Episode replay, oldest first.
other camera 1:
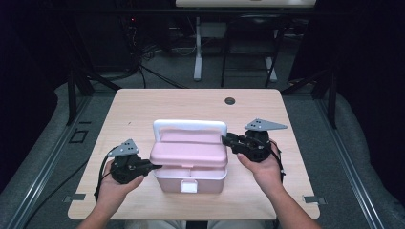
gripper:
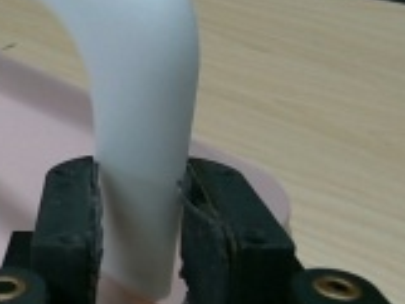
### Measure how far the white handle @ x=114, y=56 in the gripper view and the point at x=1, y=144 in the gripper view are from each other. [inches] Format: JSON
{"estimate_in": 3.9}

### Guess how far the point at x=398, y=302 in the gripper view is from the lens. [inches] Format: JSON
{"estimate_in": 12.4}

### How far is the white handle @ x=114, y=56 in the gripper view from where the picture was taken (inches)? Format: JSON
{"estimate_in": 3.4}

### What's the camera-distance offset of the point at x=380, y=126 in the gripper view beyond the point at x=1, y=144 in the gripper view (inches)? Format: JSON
{"estimate_in": 9.7}

